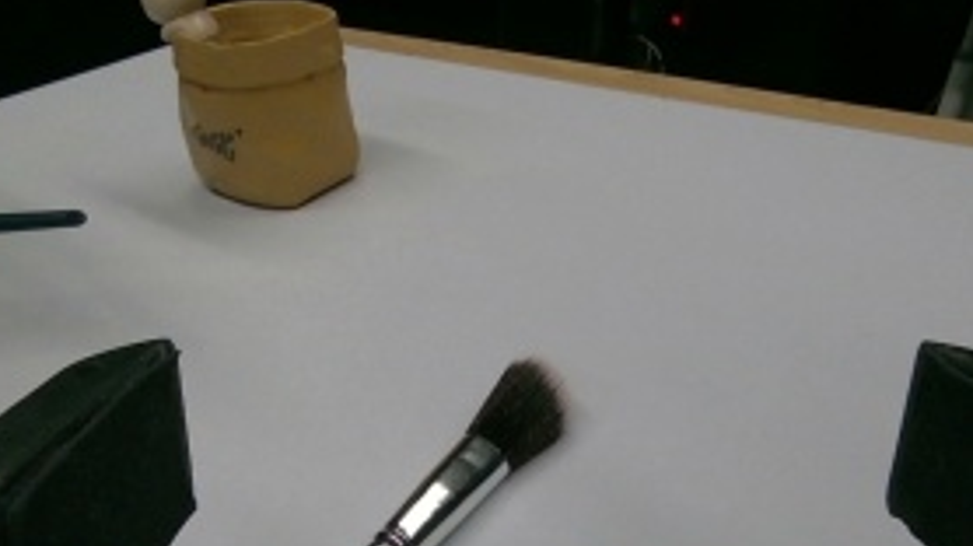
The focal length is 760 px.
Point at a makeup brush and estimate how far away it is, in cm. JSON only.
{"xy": [516, 428], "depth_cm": 20.7}
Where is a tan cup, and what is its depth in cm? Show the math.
Location: (264, 78)
Endpoints: (180, 118), (346, 91)
Size in the image = √((346 - 180)² + (118 - 91)²) = 168 px
True size ≈ 7.7 cm
Depth = focal length · true size / size in the image = 760 · 7.7 / 168 = 34.8 cm
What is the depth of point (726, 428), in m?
0.220
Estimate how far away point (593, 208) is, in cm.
33.6
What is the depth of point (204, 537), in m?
0.200
